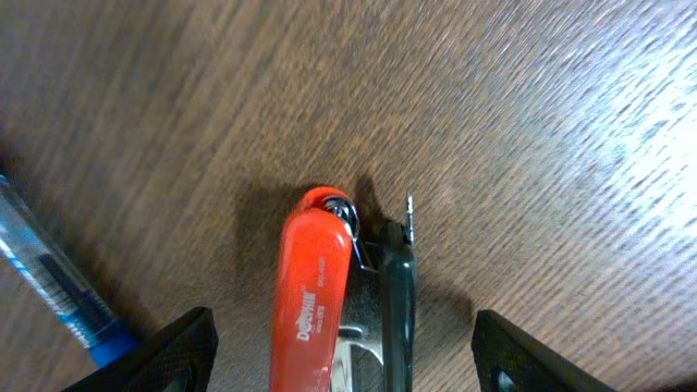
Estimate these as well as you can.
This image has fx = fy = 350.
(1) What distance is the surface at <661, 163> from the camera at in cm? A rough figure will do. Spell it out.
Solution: Eight centimetres.
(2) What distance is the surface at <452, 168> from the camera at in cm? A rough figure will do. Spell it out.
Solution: Nine centimetres.
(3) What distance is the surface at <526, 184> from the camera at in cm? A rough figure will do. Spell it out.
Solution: Nine centimetres.
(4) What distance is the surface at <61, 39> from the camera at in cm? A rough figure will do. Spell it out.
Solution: Nine centimetres.
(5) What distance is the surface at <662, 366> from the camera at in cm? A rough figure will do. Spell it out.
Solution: Ten centimetres.
